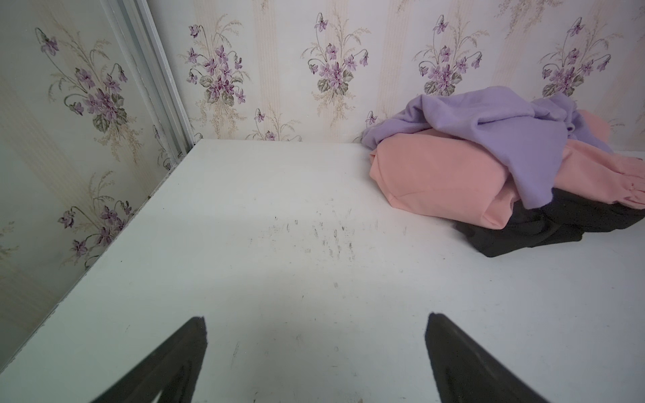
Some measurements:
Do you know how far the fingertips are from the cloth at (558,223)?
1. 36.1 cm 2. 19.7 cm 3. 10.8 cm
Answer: 1
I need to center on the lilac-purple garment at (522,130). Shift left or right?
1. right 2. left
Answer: 1
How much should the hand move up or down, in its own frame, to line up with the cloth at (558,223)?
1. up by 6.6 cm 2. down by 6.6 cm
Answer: 2
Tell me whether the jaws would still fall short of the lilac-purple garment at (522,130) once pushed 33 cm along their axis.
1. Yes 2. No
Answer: 2
